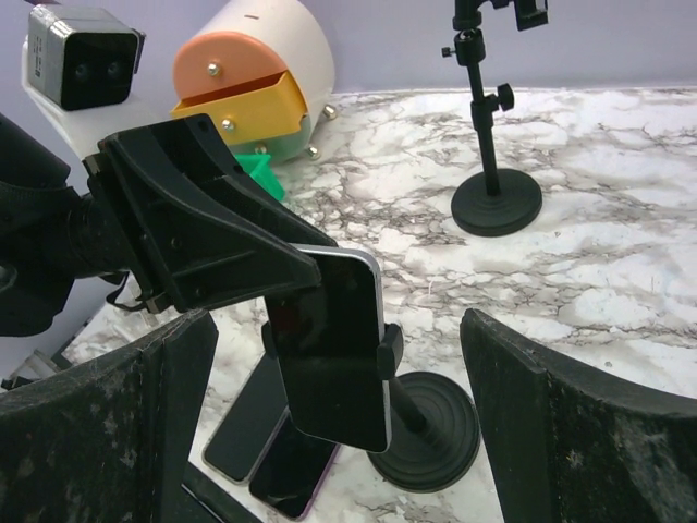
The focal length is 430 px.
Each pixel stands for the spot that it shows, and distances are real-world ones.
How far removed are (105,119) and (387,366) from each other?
20.2 cm

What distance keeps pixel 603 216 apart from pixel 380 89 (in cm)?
53.1

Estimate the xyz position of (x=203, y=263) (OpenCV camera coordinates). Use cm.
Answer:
(-7.9, -0.1, 22.7)

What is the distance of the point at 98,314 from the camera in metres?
0.72

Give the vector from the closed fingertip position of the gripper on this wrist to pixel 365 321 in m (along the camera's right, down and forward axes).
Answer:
(0.013, 0.011, 0.077)

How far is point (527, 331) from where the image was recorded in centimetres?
43.6

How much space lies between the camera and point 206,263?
0.23 m

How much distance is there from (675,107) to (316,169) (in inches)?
20.94

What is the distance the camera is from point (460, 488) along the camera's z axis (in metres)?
0.37

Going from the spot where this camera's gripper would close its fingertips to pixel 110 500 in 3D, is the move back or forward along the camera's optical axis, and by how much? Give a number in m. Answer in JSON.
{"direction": "back", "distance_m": 0.064}

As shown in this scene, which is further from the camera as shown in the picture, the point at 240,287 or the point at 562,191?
the point at 562,191

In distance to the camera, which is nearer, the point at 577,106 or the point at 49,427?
the point at 49,427

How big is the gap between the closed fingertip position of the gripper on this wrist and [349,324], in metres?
0.08

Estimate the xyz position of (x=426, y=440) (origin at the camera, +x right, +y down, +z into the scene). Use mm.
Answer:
(68, 162, 391)

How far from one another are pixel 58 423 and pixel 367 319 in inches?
6.47

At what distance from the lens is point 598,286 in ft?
1.44

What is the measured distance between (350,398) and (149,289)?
5.16 inches

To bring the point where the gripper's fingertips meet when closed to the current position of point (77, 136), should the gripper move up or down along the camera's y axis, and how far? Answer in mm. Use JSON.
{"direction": "up", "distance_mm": 85}

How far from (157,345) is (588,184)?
0.55 meters

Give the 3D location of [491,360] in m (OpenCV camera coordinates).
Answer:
(0.038, 0.026, 0.115)

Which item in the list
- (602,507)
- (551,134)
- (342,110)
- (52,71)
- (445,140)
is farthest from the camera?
(342,110)

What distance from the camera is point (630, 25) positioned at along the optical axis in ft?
1.84

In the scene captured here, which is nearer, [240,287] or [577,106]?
[240,287]

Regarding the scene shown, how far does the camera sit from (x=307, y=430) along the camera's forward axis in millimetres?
290

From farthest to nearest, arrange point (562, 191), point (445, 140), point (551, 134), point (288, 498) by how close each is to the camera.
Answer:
point (445, 140), point (551, 134), point (562, 191), point (288, 498)

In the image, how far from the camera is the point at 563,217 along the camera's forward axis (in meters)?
0.51

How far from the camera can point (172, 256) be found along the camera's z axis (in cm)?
22.4
